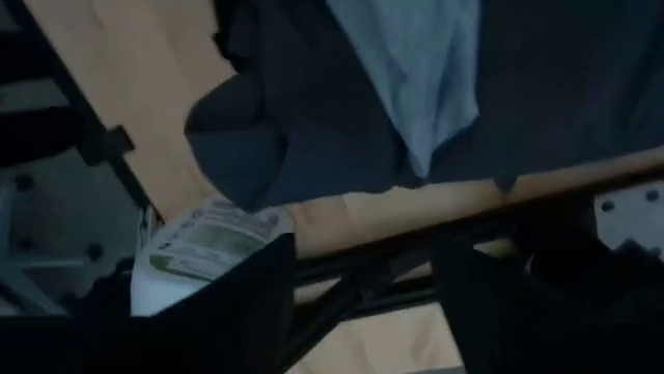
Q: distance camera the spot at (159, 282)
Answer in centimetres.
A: approx. 21.4 centimetres
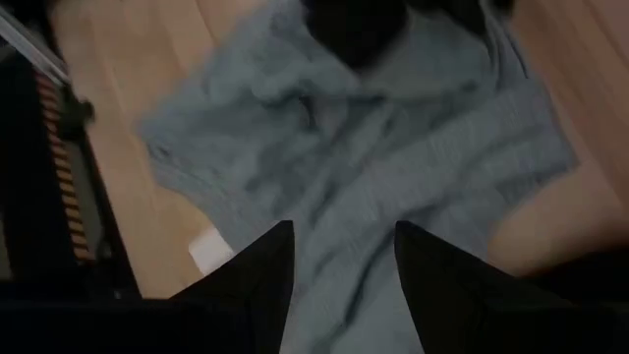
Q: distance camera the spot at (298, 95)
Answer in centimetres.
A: approx. 29.6 centimetres
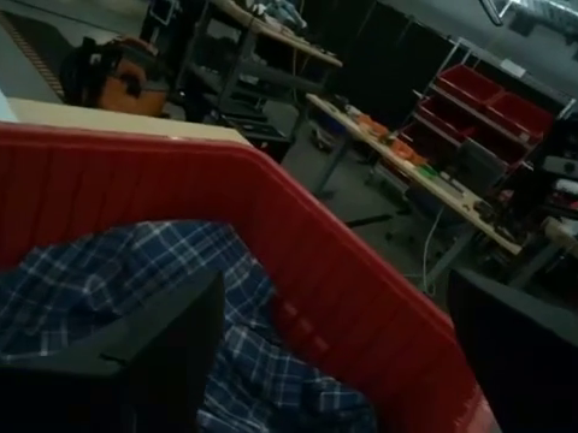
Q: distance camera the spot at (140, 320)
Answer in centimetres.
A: approx. 7.3 centimetres
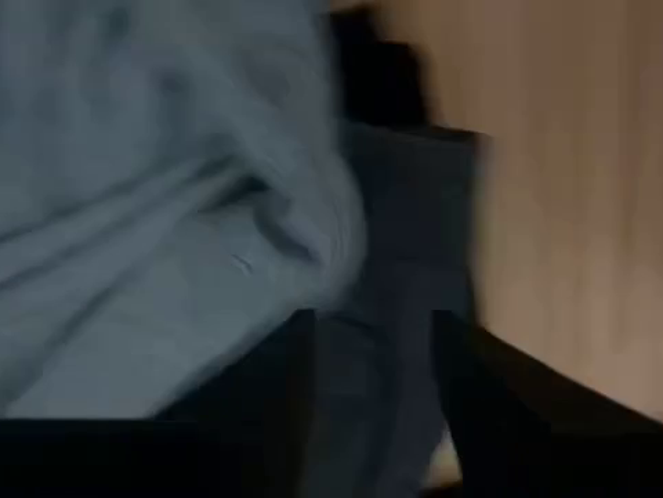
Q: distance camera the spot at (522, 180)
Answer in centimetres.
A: approx. 26.1 centimetres
